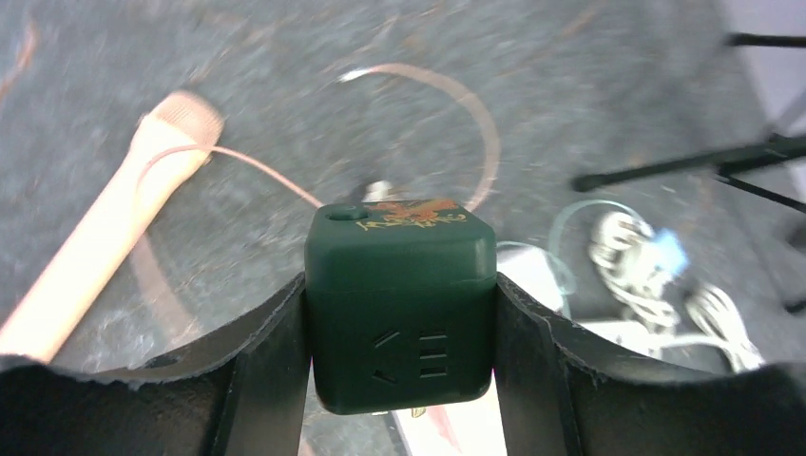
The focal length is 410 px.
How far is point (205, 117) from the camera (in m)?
0.288
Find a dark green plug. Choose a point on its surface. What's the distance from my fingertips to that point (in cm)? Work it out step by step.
Where the fingertips would meet: pixel (404, 280), depth ≈ 14.9 cm
Dark green plug: pixel (398, 256), depth ≈ 11.2 cm
Forward = object depth - fingertip depth = 11.2 - 14.9 = -3.7 cm
Right of the fingertips ≈ -0.1 cm
Down from the fingertips ≈ -1.1 cm
Total distance = √(forward² + right² + down²) = √((-3.7)² + (-0.1)² + (-1.1)²) = 3.9 cm
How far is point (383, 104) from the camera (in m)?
0.375
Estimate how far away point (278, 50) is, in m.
0.350
